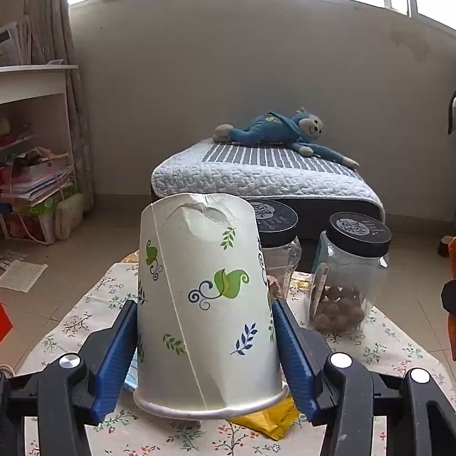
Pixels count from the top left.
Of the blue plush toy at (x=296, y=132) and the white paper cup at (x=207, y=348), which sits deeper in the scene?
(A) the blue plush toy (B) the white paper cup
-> A
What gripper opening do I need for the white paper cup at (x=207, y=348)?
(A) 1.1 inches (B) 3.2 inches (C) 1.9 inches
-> C
